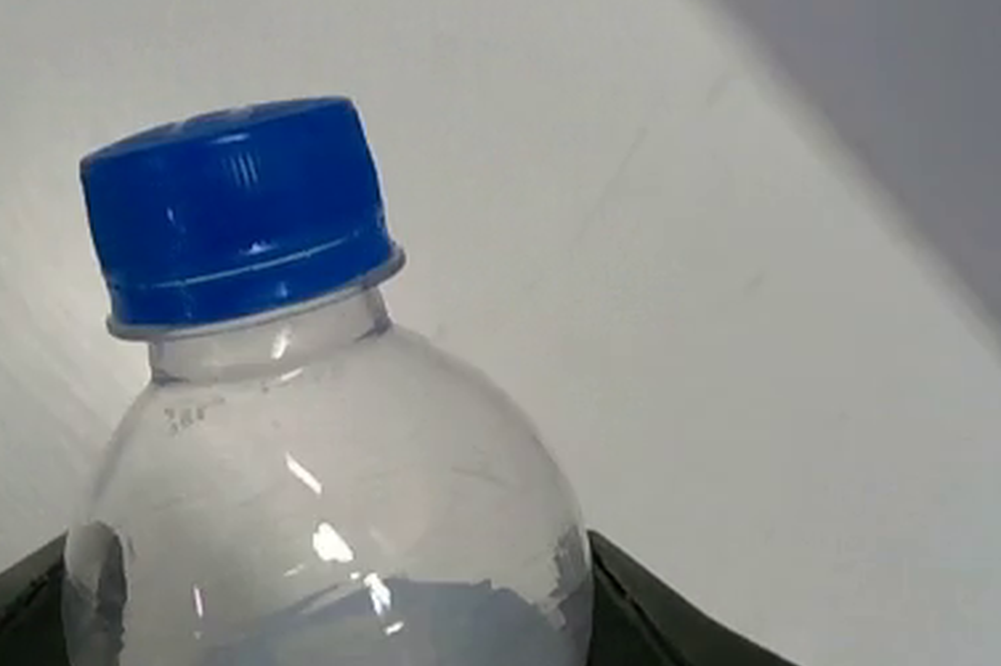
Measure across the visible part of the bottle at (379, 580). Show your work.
True size ~ 6.0 cm
Opposite edges: (64, 597), (589, 569)
Apparent size = sqrt((589 - 64)**2 + (597 - 569)**2) = 526 px
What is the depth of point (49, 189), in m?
0.391
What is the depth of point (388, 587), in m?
0.098
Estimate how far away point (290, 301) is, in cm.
10.0
